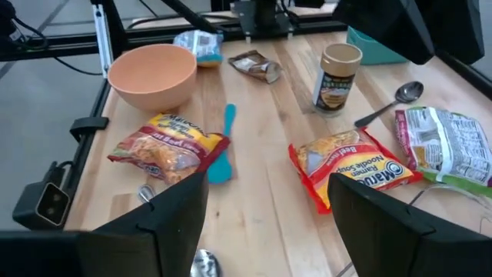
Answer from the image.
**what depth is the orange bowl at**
47.3 cm

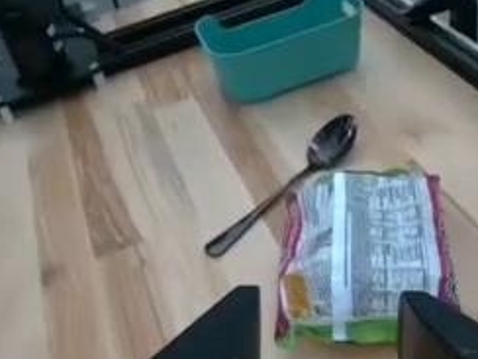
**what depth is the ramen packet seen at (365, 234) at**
39.5 cm

